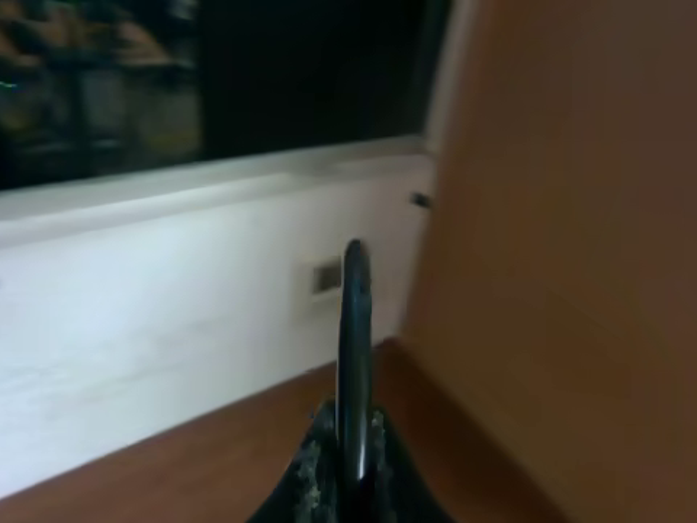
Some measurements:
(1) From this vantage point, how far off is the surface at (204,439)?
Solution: Its depth is about 0.708 metres.
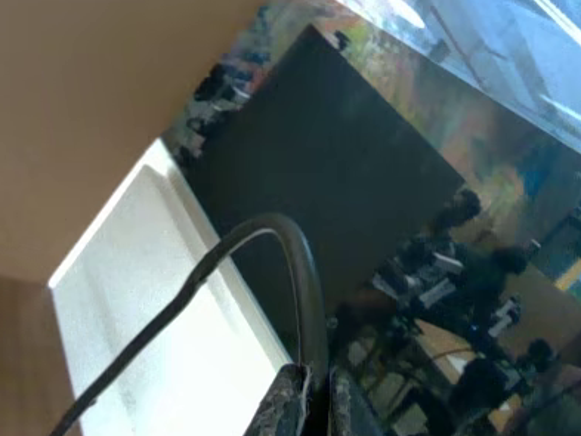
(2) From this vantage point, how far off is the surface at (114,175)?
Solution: Its depth is about 0.972 metres.
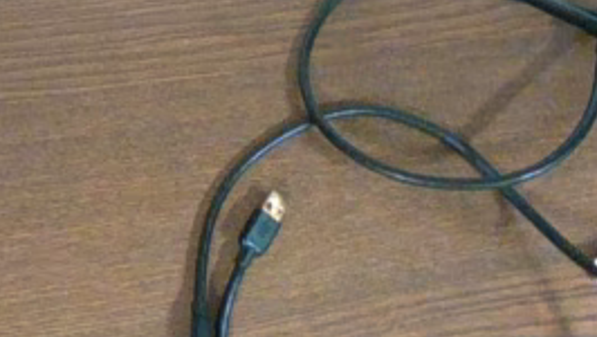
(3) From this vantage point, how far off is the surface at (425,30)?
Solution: Its depth is about 0.421 metres.
